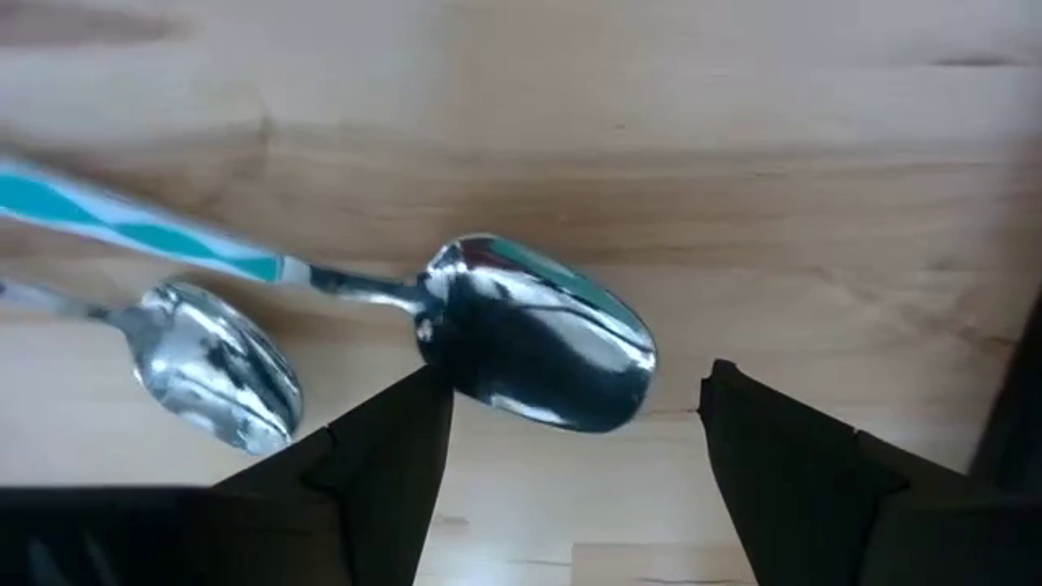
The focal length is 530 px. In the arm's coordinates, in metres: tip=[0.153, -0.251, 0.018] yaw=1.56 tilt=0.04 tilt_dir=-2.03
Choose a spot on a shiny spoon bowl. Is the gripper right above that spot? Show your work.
Shiny spoon bowl: at (538, 355)
Where the gripper would land: (579, 373)
Offset right in the image ≈ -0.009 m
Offset up in the image ≈ 0.004 m
Image right, in the arm's axes = (cos(yaw), sin(yaw)) = (cos(1.56), sin(1.56)) = (0.011, 1.000)
Image up, in the arm's axes = (-sin(yaw), cos(yaw)) = (-1.000, 0.011)
Move = offset right · image right + offset up · image up = -0.009 · (0.011, 1.000) + 0.004 · (-1.000, 0.011) = (-0.004, -0.009) m
Target = tip + move = (0.153, -0.251) + (-0.004, -0.009) = (0.149, -0.260) m
Distance to move = √((-0.004)² + (-0.009)²) = 0.010 m
Lined up (within 0.02 m)? 0.010 < 0.02, so yes
